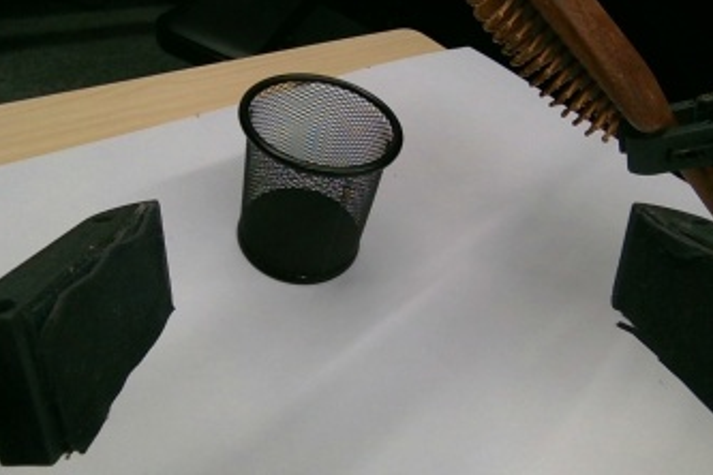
What would the cup measure tip to tip? (in cm) Just the number.

12.7

Check whether the width of the cup is under 20 centimetres.

yes

Please report the distance between the lens and the cup. (in cm) Just the number.

30.3

How far is the wooden brush at column 574, row 56 away from the cup at column 322, row 129? (in cm) Just the number.

15.2

